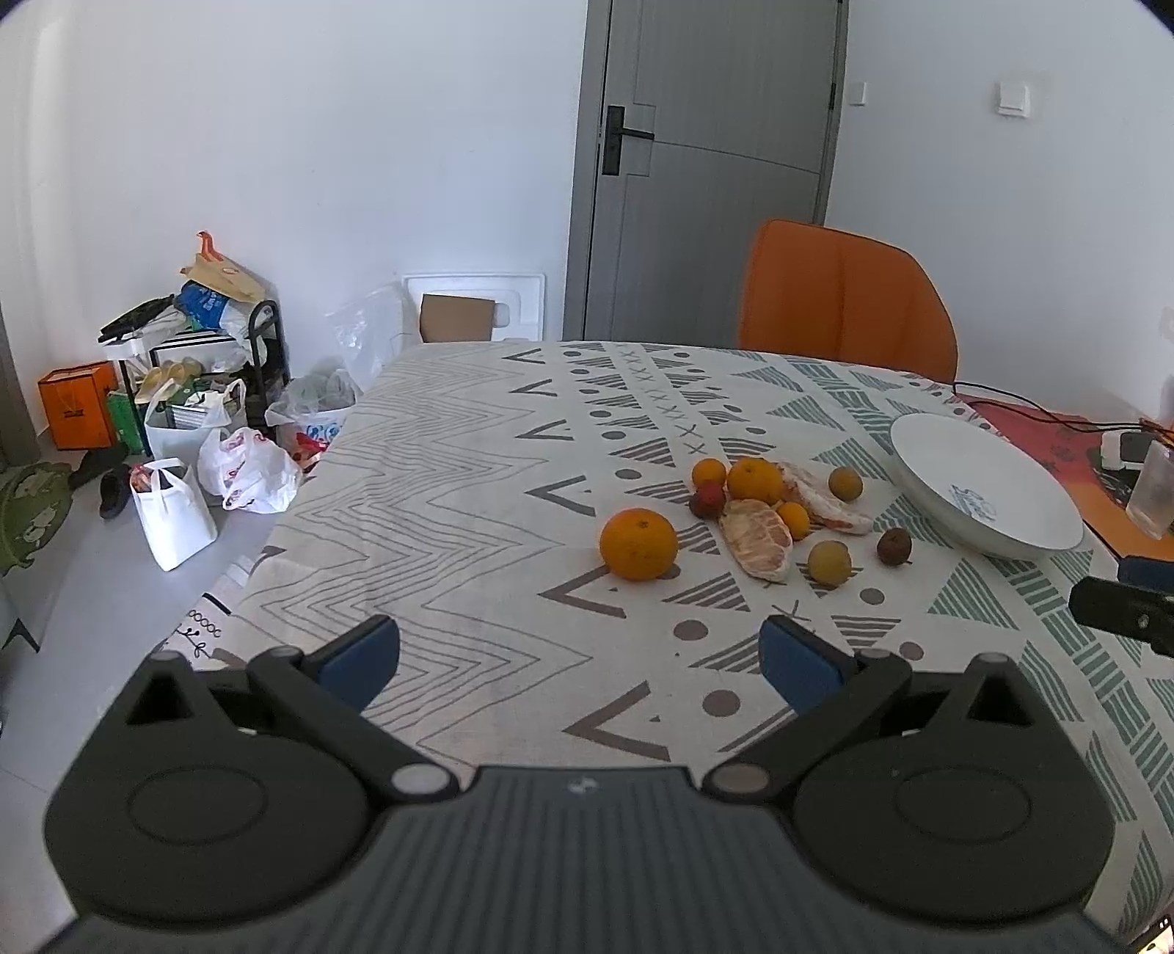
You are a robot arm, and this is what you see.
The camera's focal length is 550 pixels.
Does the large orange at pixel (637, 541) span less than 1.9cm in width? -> No
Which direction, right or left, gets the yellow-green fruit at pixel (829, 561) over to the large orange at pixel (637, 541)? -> left
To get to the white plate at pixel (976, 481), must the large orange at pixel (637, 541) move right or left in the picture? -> right
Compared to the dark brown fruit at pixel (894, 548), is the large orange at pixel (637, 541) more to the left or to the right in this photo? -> left
